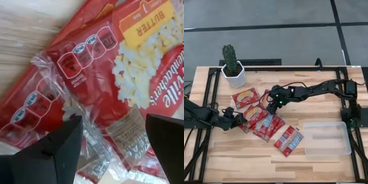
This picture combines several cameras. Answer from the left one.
[request] For a student exercise: find the displacement, in the gripper frame, from the fingertips to the packet located at <148, 71>. Report lengths in cm. A rough figure will do. Use signs: + is left and down and forward.
[reply] [-3, -3, +3]
